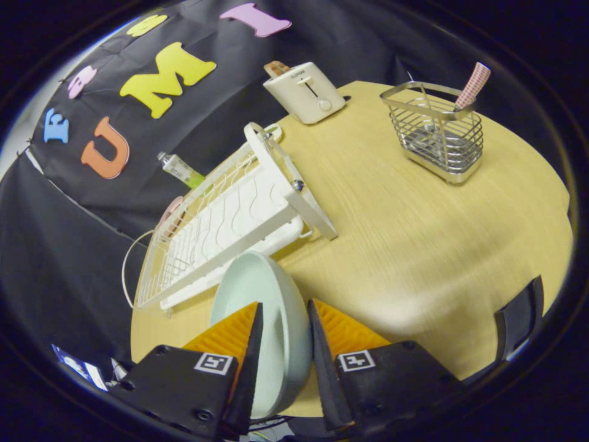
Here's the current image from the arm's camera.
The cream toaster located at (305, 90) and the wooden table located at (413, 245): which one is nearer to the camera?
A. the cream toaster
B. the wooden table
Answer: B
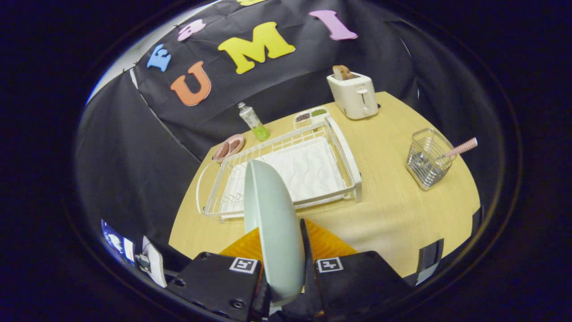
The pale plate located at (272, 223) and pixel (207, 175): which one is nearer to the camera?
A. pixel (207, 175)
B. the pale plate located at (272, 223)
Answer: B
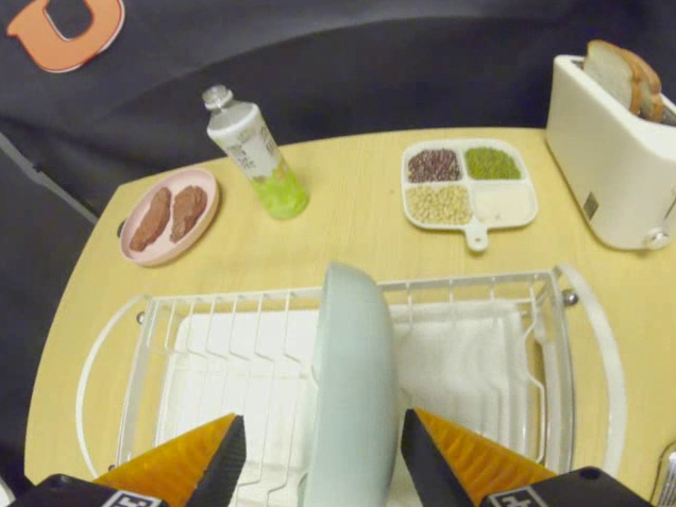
Pixel (525, 123) and pixel (592, 393): which one is nearer to the camera?
A. pixel (592, 393)
B. pixel (525, 123)
Answer: A
